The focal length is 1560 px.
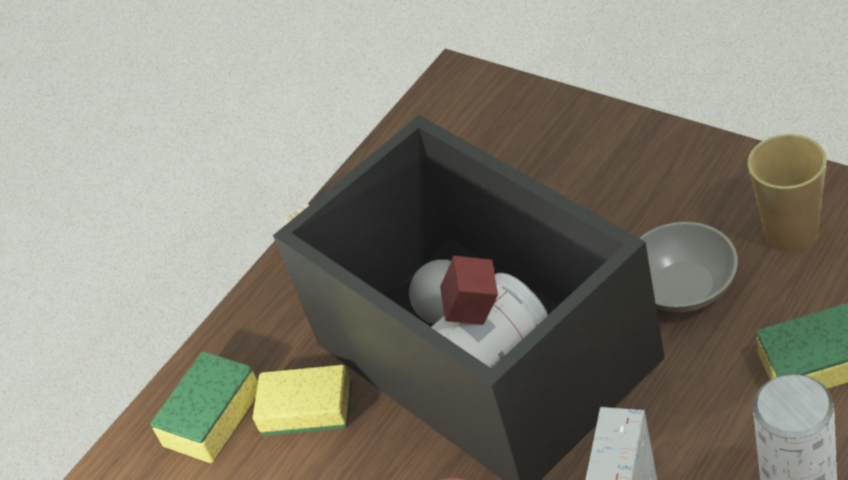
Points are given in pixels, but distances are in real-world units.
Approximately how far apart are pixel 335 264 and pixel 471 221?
0.208 meters

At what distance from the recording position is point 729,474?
4.649 ft

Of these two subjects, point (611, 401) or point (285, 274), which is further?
point (285, 274)

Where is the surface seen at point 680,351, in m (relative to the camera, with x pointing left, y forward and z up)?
(-0.250, 1.522, -0.108)

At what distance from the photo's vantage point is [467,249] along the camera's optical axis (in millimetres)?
1670

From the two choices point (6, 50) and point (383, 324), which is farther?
point (6, 50)

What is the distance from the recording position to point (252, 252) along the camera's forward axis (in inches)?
107.06

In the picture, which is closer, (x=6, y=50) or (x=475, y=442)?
(x=475, y=442)

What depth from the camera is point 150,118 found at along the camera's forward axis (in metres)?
3.028

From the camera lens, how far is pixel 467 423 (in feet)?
4.712

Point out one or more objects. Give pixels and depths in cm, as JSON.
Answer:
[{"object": "bowl", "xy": [689, 265], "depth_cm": 158.8}, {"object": "block", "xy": [468, 290], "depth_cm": 144.8}]

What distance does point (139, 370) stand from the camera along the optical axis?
8.493ft

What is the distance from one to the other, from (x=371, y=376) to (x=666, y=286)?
0.310m

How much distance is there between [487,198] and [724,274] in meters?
0.248

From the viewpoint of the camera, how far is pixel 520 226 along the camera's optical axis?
1.539m

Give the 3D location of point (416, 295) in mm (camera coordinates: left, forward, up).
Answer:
(8, 1571, -56)

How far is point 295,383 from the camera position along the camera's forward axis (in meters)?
1.559

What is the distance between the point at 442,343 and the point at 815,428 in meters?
0.323
